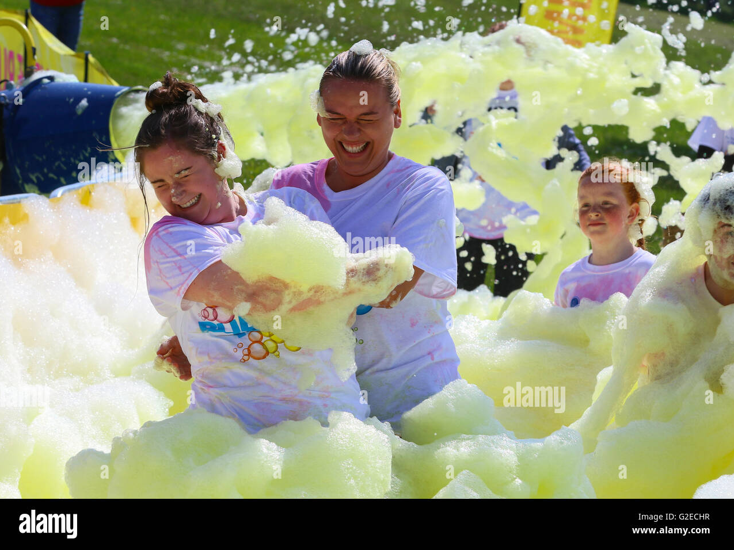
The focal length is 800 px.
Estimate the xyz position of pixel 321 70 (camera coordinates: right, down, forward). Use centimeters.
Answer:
(-22, -98, 385)

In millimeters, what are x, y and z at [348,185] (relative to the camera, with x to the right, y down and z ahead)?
(-50, -244, 2193)

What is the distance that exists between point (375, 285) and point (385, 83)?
0.60 meters

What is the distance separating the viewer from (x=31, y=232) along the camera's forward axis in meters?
2.92

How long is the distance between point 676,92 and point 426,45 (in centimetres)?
120

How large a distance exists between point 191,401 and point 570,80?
257cm

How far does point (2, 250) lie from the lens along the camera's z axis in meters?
2.79

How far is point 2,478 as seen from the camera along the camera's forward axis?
2186 millimetres

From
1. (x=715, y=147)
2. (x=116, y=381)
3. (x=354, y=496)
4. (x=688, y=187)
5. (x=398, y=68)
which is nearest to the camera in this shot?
(x=354, y=496)

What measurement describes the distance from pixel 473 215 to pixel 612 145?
14.1 feet

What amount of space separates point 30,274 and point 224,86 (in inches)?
60.9

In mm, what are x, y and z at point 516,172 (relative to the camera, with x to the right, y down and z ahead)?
(701, -481, 3784)

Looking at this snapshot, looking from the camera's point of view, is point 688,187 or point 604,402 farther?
point 688,187

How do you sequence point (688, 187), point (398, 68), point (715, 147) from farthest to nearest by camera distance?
point (715, 147)
point (688, 187)
point (398, 68)

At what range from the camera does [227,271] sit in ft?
5.65

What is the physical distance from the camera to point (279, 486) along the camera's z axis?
5.75ft

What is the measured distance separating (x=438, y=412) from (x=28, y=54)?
12.6 feet

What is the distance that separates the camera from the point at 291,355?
1.86 meters

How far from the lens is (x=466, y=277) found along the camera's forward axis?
4494 millimetres

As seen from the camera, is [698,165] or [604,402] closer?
[604,402]

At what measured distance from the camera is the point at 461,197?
13.1ft

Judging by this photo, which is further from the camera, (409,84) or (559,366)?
(409,84)
